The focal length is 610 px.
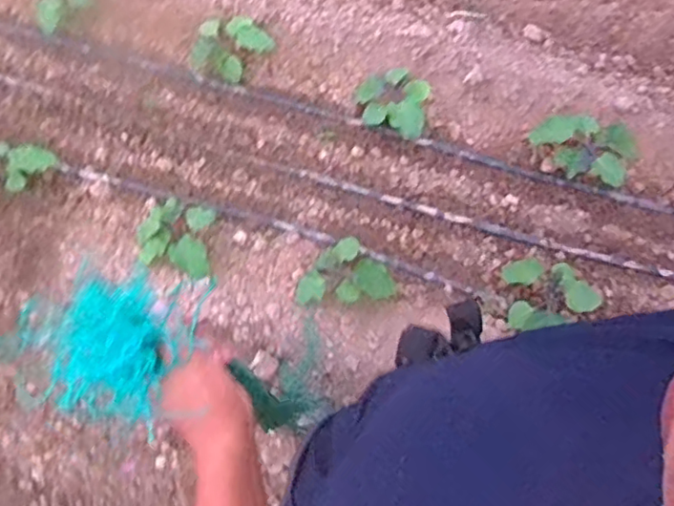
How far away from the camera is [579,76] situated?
5.809 feet

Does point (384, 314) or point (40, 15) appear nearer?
point (384, 314)

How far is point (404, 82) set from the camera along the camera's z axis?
1773 mm

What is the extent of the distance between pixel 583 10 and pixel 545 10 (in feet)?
0.39

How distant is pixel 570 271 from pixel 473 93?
1.920 feet

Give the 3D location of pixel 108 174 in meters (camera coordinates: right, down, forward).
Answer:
(-0.688, -0.237, 1.827)

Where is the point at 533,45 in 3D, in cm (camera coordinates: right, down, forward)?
(59.8, -63.3, 185.0)

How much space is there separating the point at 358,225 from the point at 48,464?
1.06 m

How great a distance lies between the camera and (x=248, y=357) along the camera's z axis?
1.62 metres

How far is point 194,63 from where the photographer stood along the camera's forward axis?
1.83 metres

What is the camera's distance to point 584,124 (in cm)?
175.0

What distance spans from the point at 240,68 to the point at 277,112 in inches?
6.66

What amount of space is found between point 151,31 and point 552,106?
1246mm

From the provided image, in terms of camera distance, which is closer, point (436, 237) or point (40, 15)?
point (436, 237)

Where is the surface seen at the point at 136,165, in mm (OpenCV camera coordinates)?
(-607, -265, 1842)

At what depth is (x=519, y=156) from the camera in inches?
71.24

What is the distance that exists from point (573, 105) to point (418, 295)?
2.368 feet

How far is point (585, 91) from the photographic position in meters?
1.75

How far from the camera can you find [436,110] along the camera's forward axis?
1807 mm

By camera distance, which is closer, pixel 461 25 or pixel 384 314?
pixel 384 314

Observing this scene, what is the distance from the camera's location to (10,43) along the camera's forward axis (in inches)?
76.56
